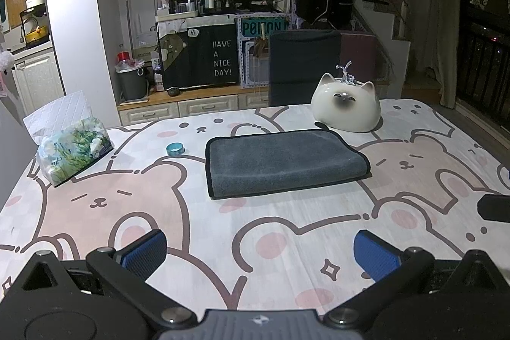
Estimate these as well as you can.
If you cut the photo vertically between the blue tape roll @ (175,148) and the tissue pack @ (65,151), would the tissue pack be on the right-hand piece?
1. no
2. yes
Answer: 1
Counting pixel columns from the left edge, does the tissue pack sit in a higher-numbered column than the blue tape roll?
1. yes
2. no
Answer: 2
Does the cream ceramic cat-head bowl @ (348,107) come before or after the image centre in a right-to-left scan?
1. after
2. before
Answer: 2
